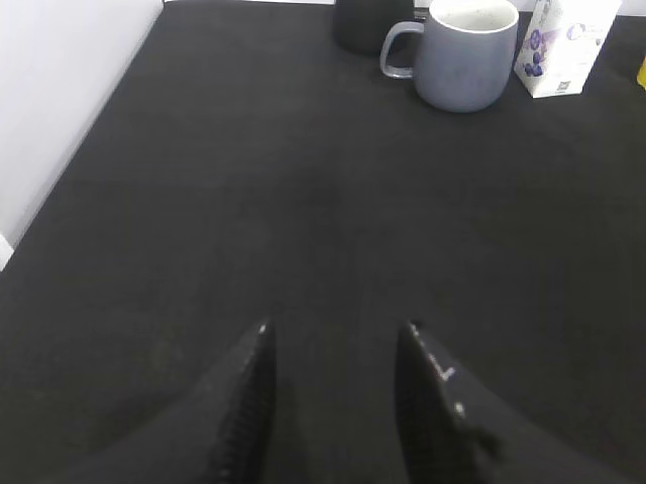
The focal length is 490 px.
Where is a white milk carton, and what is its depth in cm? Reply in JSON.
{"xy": [568, 29], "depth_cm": 44.0}
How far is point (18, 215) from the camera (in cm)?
38.3
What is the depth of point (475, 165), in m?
0.42
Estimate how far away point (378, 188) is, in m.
0.40
